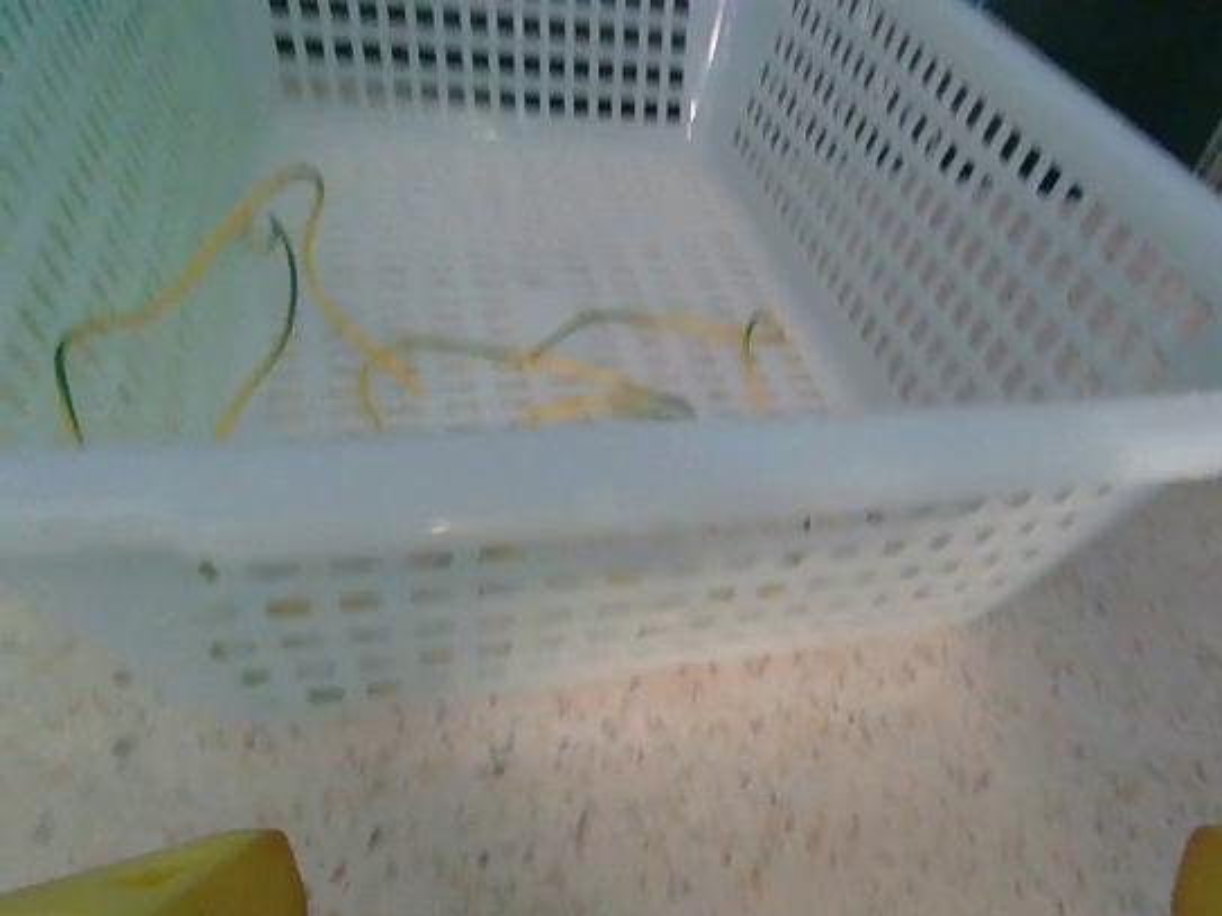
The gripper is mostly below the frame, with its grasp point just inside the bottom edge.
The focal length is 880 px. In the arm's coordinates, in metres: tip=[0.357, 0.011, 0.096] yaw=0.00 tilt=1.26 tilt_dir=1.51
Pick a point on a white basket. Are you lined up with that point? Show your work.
White basket: at (1038, 327)
Where the gripper would land if lowered straight down: below the picture
Gap right in the picture ≈ 0.084 m
Gap up in the picture ≈ 0.161 m
Picture right, in the arm's axes = (cos(yaw), sin(yaw)) = (cos(0.00), sin(0.00)) = (1.000, 0.000)
Picture up, in the arm's axes = (-sin(yaw), cos(yaw)) = (0.000, 1.000)
Move = gap right * picture right + gap up * picture up = 0.084 * (1.000, 0.000) + 0.161 * (0.000, 1.000) = (0.084, 0.161) m
Goal = tip + move = (0.357, 0.011) + (0.084, 0.161) = (0.441, 0.172) m
Distance to move = sqrt(0.084^2 + 0.161^2) = 0.182 m
Lined up (within 0.02 m)? 0.182 >= 0.02, so no
